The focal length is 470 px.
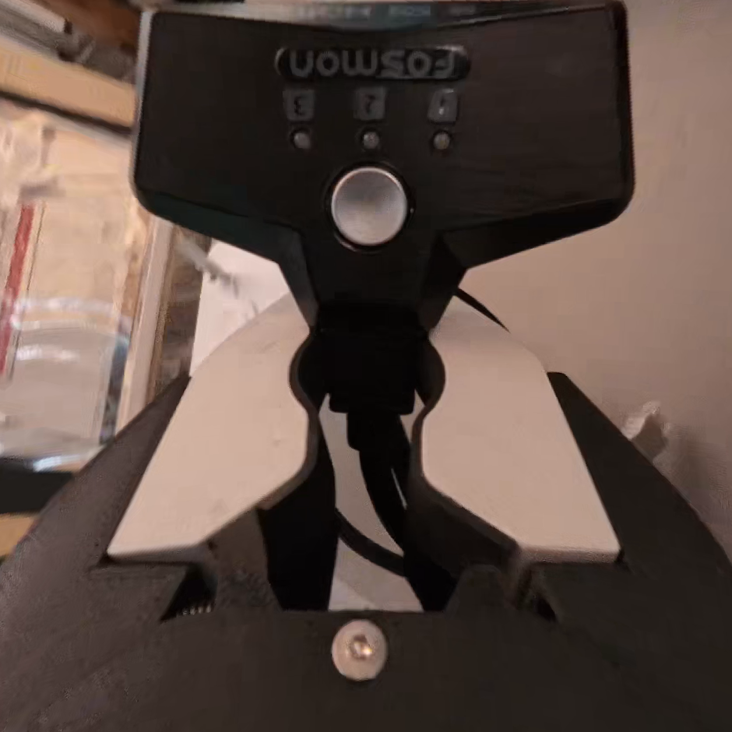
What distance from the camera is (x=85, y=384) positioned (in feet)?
1.103

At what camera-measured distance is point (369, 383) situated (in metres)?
0.110

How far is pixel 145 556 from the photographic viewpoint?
6.5 centimetres

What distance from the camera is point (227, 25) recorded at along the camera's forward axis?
0.081m

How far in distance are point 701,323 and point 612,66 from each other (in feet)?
0.679

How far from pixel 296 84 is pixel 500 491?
78 mm

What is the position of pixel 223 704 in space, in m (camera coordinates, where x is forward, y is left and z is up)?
(0.049, 0.014, -0.032)

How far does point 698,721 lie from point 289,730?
0.133ft

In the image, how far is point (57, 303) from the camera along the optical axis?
1.073 feet

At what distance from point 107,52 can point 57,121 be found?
3.902 meters

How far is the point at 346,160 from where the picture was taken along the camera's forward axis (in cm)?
8.5

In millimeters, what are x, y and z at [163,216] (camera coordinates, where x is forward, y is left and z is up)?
(95, 42, 31)

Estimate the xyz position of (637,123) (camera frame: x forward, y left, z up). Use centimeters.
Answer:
(25.9, -16.0, 14.3)

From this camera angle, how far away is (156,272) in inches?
13.52

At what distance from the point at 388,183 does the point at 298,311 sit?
0.135 feet

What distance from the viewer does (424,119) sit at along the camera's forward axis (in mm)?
81

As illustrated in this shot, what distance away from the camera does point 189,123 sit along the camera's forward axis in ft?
0.283
